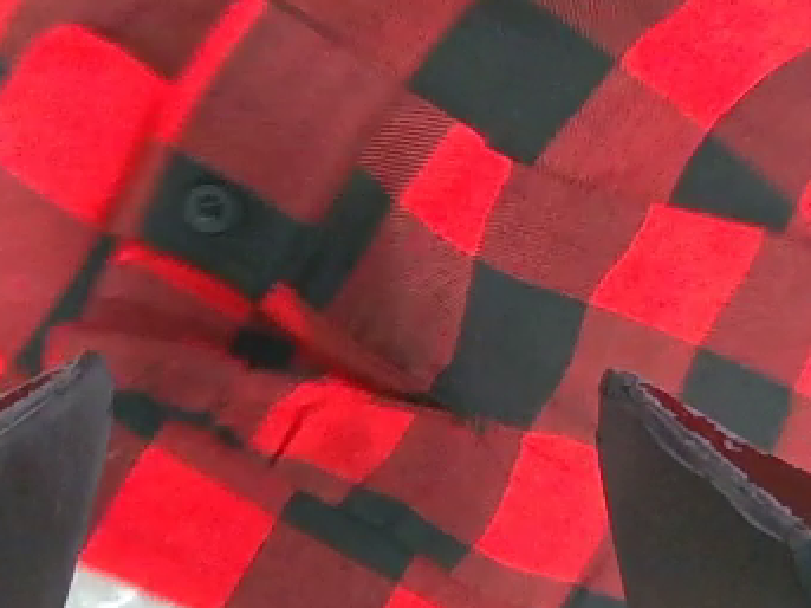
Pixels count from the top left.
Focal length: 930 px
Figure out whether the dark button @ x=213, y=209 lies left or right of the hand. left
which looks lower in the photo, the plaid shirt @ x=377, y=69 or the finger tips the finger tips
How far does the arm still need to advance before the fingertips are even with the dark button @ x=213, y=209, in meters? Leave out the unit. 0.064
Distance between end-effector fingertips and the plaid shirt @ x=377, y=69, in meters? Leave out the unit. 0.093
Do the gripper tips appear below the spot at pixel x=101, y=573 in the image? no
